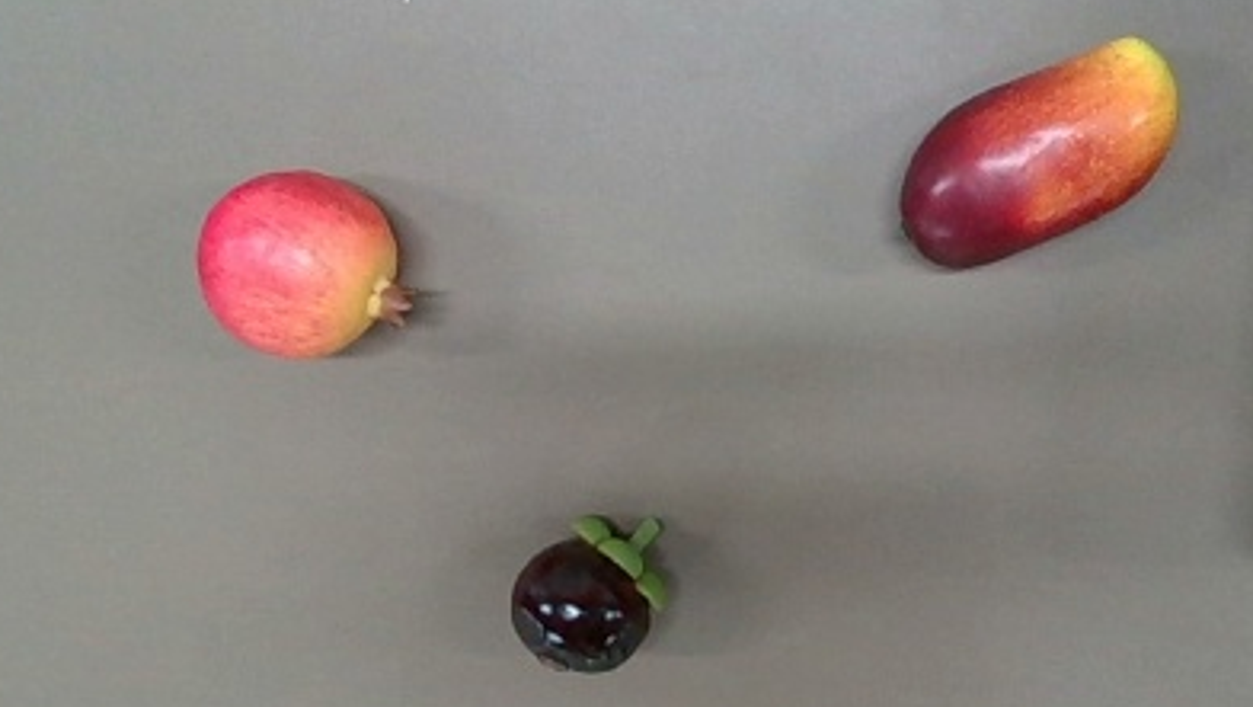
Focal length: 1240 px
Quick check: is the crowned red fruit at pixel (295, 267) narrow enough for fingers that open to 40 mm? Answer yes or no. no
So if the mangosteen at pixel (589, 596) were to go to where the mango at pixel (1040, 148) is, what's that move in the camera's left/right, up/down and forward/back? 176 mm right, 181 mm up, 48 mm back
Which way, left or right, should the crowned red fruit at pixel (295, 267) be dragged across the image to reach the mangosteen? right
